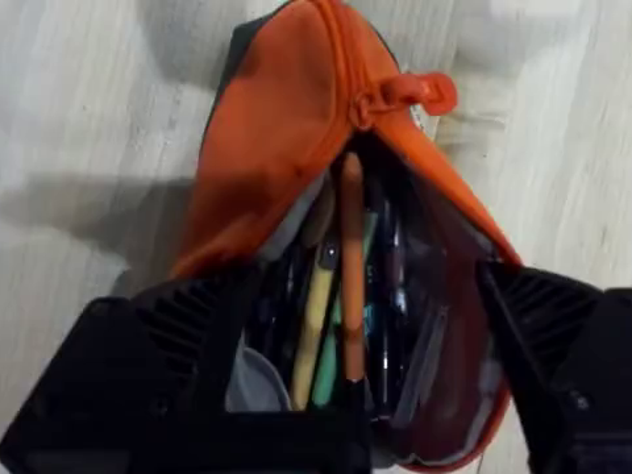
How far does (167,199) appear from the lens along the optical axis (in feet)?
0.800

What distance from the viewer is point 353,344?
0.228m

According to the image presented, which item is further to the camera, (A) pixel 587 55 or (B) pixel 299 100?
(A) pixel 587 55

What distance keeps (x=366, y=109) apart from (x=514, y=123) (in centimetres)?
15.3

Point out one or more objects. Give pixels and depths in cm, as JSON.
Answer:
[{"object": "thin orange pen", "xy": [350, 250], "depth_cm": 21.5}]

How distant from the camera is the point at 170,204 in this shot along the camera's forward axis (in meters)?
0.245

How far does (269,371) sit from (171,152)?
11.7 cm

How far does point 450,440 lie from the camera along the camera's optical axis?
19.6 centimetres

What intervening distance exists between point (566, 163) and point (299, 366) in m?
0.215

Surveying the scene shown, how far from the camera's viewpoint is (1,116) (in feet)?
0.732

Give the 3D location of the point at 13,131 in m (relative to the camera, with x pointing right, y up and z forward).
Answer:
(-0.132, 0.047, 0.225)

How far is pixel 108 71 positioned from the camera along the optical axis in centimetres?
23.1

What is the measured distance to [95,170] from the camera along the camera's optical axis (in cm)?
23.4

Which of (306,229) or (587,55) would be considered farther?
(587,55)

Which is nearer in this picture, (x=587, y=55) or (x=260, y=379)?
(x=260, y=379)

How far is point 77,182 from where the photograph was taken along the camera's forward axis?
233 millimetres

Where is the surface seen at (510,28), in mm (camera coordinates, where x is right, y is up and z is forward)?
(118, 127, 280)

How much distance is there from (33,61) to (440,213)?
190 millimetres
